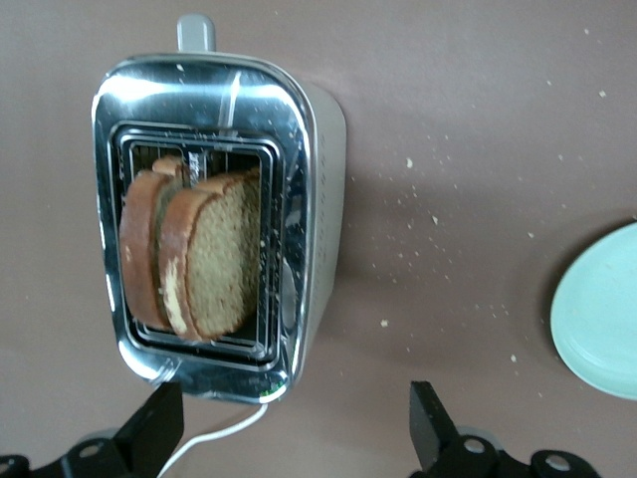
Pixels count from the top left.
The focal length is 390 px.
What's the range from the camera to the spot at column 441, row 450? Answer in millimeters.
110
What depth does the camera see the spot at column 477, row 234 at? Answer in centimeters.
40.5
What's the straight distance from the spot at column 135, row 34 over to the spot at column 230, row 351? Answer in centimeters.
34.4
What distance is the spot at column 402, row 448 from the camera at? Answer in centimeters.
50.2
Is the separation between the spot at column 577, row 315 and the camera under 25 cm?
no
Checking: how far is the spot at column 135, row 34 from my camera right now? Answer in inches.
15.7
